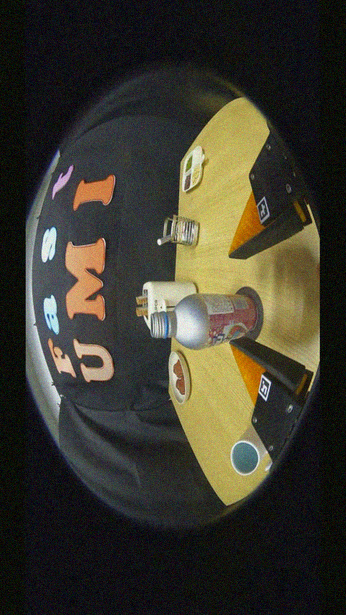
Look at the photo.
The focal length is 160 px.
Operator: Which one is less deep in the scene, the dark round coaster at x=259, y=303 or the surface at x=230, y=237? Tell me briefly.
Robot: Looks like the dark round coaster at x=259, y=303.
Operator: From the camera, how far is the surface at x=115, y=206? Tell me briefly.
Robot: Looks like 52.4cm.
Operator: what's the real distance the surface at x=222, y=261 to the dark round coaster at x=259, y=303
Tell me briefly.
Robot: Best guess: 14.2cm.
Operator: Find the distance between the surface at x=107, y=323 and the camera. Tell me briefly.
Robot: Estimated at 65.7cm.
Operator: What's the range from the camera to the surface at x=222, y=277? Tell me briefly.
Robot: 31.7cm.
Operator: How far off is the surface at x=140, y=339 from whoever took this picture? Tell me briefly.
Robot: Roughly 73.8cm from the viewpoint.
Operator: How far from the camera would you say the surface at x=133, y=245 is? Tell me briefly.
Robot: About 61.2cm.
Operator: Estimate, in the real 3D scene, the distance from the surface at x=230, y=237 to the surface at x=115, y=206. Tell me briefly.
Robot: About 57.5cm, straight-line.
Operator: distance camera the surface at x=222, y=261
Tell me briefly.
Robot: 31.3cm from the camera.
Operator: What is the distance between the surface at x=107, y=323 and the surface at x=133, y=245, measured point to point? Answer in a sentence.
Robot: They're about 38.5cm apart.
